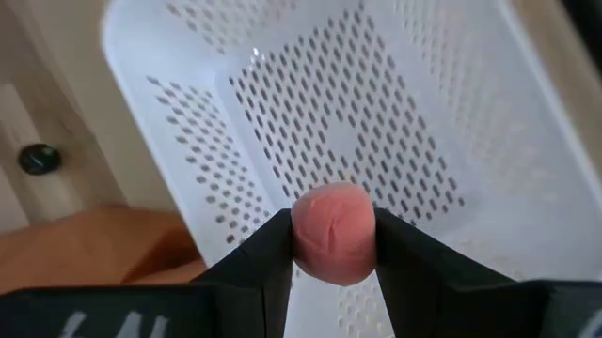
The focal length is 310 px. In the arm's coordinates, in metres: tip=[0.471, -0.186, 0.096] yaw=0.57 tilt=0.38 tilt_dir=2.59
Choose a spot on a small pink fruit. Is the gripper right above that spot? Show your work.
Small pink fruit: at (335, 231)
Where the gripper would land: (337, 221)
Error right in the image: about 0.001 m
Error up in the image: about 0.002 m
Image right, in the arm's axes = (cos(yaw), sin(yaw)) = (cos(0.57), sin(0.57)) = (0.842, 0.540)
Image up, in the arm's axes = (-sin(yaw), cos(yaw)) = (-0.540, 0.842)
Move = error right * image right + error up * image up = 0.001 * (0.842, 0.540) + 0.002 * (-0.540, 0.842) = (0.000, 0.002) m
New position = tip + move = (0.471, -0.186) + (0.000, 0.002) = (0.471, -0.184) m
Length of the move = sqrt(0.000^2 + 0.002^2) = 0.002 m
Lined up (within 0.02 m)? 0.002 < 0.02, so yes
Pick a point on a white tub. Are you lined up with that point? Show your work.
White tub: at (451, 103)
Where the gripper would land: (337, 221)
Error right in the image: about 0.061 m
Error up in the image: about 0.057 m
Image right, in the arm's axes = (cos(yaw), sin(yaw)) = (cos(0.57), sin(0.57)) = (0.842, 0.540)
Image up, in the arm's axes = (-sin(yaw), cos(yaw)) = (-0.540, 0.842)
Move = error right * image right + error up * image up = 0.061 * (0.842, 0.540) + 0.057 * (-0.540, 0.842) = (0.021, 0.081) m
New position = tip + move = (0.471, -0.186) + (0.021, 0.081) = (0.492, -0.105) m
Length of the move = sqrt(0.021^2 + 0.081^2) = 0.084 m
Lined up (within 0.02 m)? 0.084 >= 0.02, so no
